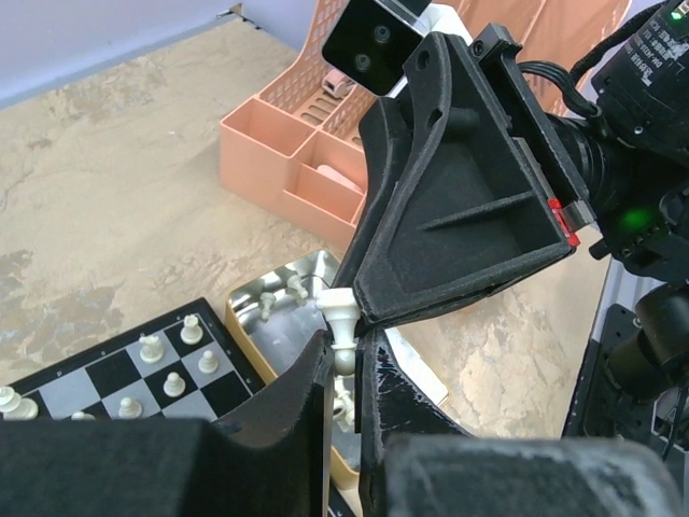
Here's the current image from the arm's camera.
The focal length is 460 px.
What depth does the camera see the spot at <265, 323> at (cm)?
44.7 cm.
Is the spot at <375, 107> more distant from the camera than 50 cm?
No.
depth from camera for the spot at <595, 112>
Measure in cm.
22.3 cm.
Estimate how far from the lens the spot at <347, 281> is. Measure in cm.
14.6 cm.
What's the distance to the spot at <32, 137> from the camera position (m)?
0.534 m.
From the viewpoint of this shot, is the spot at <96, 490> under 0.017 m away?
No.
